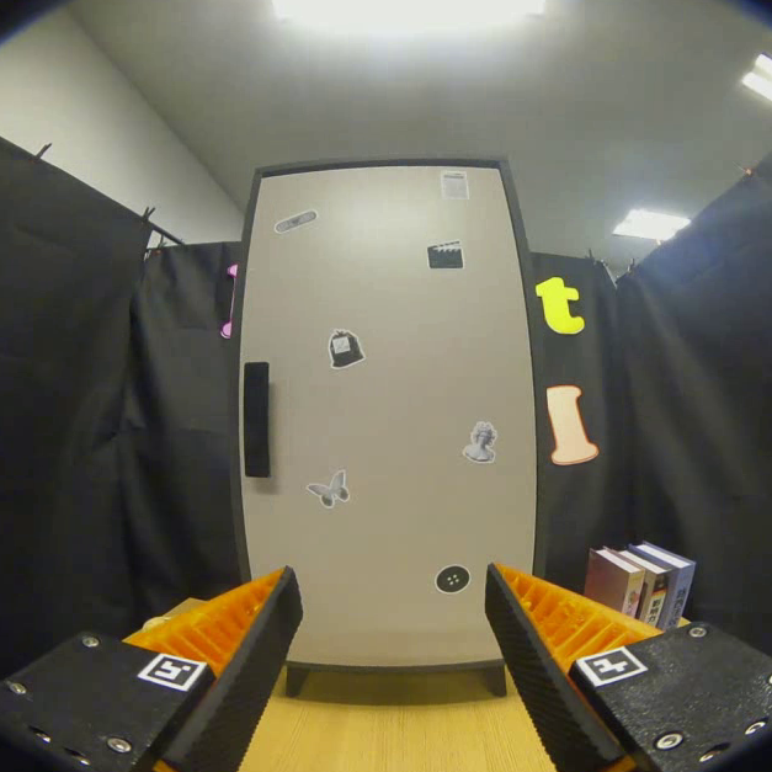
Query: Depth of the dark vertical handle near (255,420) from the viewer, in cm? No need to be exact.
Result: approx. 45 cm
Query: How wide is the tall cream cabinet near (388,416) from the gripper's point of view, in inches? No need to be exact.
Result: approx. 14 in
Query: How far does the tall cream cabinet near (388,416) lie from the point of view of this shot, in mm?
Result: approx. 462 mm
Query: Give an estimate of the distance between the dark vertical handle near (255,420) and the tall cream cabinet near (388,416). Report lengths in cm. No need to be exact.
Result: approx. 16 cm
